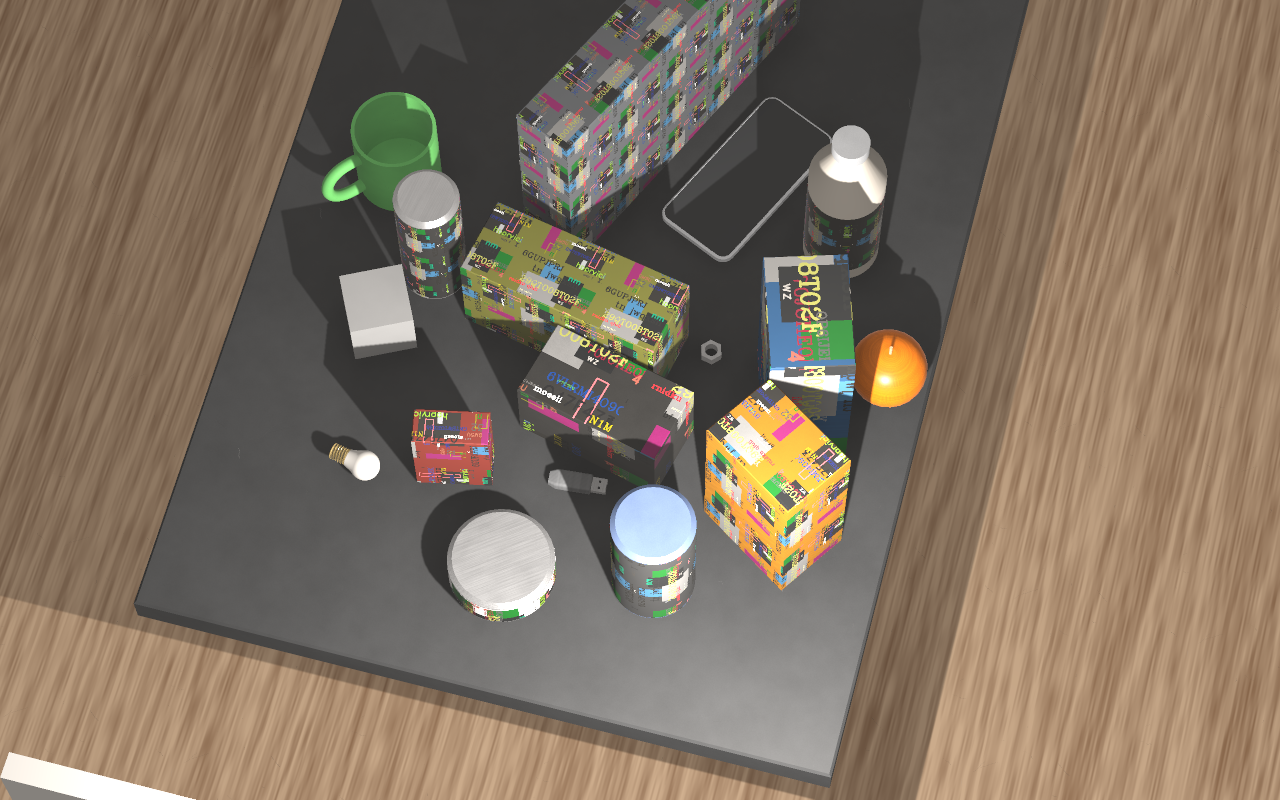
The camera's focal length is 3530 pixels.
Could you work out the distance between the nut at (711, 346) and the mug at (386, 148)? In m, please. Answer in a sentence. The vector from the nut at (711, 346) to the mug at (386, 148) has a length of 0.33 m.
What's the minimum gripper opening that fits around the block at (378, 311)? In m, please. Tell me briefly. The block at (378, 311) has a width of 0.05 m.
